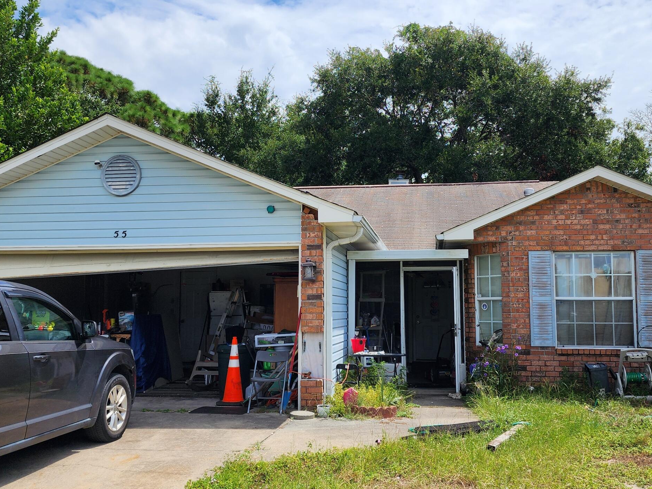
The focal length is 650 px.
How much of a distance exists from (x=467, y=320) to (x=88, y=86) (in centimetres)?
1835

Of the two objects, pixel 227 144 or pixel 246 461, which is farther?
pixel 227 144

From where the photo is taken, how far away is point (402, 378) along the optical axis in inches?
407

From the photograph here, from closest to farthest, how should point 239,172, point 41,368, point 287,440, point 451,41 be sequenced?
point 41,368, point 287,440, point 239,172, point 451,41

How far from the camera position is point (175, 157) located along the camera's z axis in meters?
8.94

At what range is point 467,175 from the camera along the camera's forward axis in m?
23.7

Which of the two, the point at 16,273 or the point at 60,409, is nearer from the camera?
the point at 60,409

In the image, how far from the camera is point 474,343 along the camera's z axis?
1036cm

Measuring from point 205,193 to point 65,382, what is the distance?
11.3 feet

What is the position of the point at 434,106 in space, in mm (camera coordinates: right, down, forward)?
(4474, -5681, 26494)

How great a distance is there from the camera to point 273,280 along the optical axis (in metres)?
12.0

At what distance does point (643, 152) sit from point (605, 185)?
1717cm

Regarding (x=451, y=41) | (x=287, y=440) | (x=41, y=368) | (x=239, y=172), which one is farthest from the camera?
(x=451, y=41)

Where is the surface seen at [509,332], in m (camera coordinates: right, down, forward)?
(2.81, 1.35, 9.83)

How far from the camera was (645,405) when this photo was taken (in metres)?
8.79

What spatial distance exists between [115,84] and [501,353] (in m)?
19.6

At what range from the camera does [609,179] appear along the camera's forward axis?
9528 millimetres

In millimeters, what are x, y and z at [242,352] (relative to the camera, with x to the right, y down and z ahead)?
(-1275, 1658, 10038)

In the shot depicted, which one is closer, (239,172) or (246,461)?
(246,461)

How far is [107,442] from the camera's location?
6.87 meters

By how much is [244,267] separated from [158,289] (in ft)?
6.37

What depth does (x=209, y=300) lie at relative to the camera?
13.1 m

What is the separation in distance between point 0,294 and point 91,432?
1854 mm
